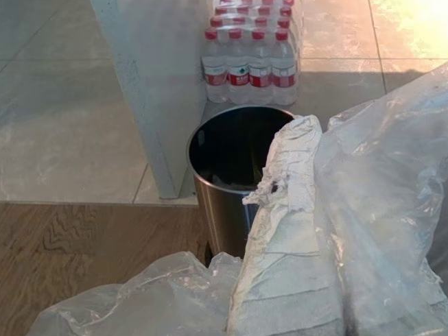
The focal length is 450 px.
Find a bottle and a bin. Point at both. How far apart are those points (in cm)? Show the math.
Bottle: pixel (213, 50), depth ≈ 116.6 cm
Bin: pixel (231, 139), depth ≈ 78.9 cm
Offset across the image ≈ 26.7 cm
Depth offset = 116.6 − 78.9 = 37.7 cm
Straight-line distance = √(offset across the image² + depth offset²) = √(26.7² + 37.7²) = 46.2 cm
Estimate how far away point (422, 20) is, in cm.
158.2
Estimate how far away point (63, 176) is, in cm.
107.4
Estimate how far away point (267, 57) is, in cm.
115.5
